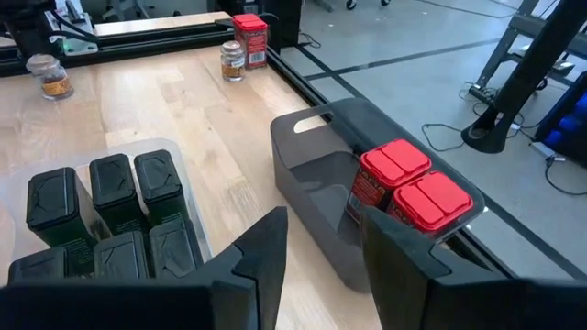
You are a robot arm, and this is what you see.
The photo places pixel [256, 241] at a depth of 74 mm.
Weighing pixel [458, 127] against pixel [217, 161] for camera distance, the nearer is pixel [217, 161].
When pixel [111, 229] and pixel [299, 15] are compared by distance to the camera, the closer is pixel [111, 229].
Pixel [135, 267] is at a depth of 193 mm.
